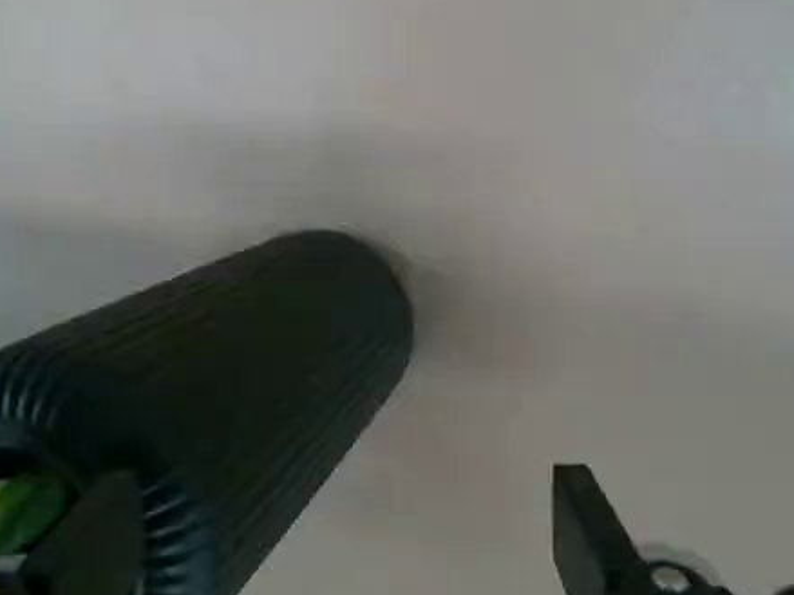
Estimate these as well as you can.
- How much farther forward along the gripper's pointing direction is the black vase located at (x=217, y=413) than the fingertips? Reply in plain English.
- Looks like 1.4in.
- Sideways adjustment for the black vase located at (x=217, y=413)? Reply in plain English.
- My estimate is 1.5in to the left.
